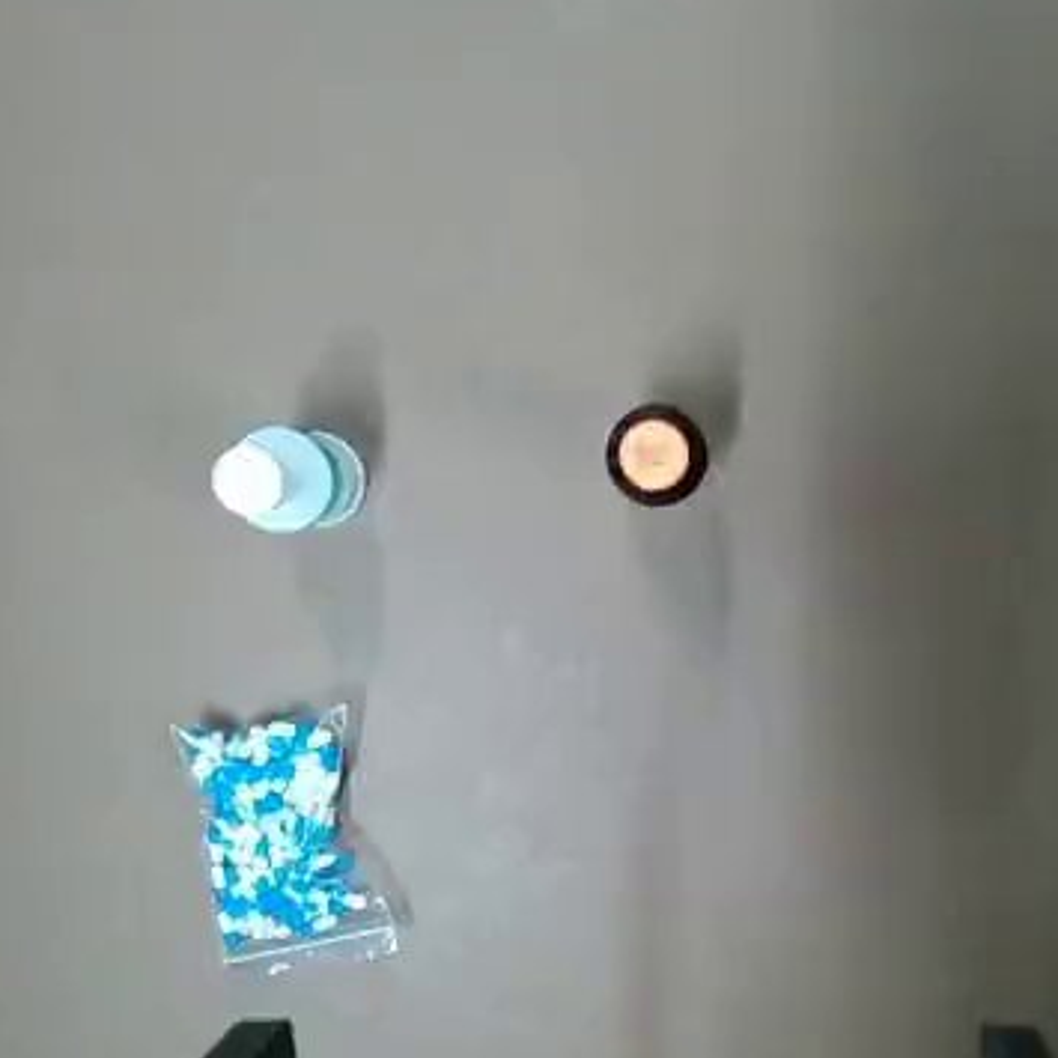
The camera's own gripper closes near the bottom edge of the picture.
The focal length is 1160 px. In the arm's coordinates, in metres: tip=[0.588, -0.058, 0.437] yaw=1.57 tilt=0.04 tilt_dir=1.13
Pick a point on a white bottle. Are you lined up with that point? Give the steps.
White bottle: pixel (287, 481)
Where the gripper would land: (676, 647)
Error right in the picture ≈ -0.162 m
Error up in the picture ≈ 0.082 m
Picture right, in the arm's axes = (cos(yaw), sin(yaw)) = (cos(1.57), sin(1.57)) = (0.001, 1.000)
Picture up, in the arm's axes = (-sin(yaw), cos(yaw)) = (-1.000, 0.001)
Move = error right · picture right + error up · picture up = -0.162 · (0.001, 1.000) + 0.082 · (-1.000, 0.001) = (-0.082, -0.162) m
New position = tip + move = (0.588, -0.058) + (-0.082, -0.162) = (0.506, -0.220) m
Length of the move = √((-0.082)² + (-0.162)²) = 0.182 m
Lined up (within 0.02 m)? 0.182 ≥ 0.02, so no
